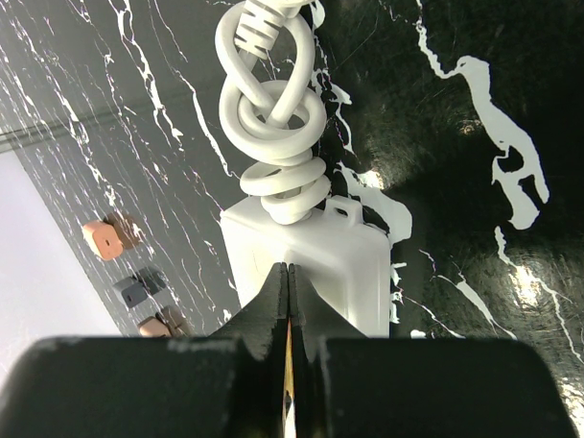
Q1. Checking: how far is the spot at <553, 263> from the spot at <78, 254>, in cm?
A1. approx. 84.4 cm

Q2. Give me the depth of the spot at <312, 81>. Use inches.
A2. approx. 5.6 in

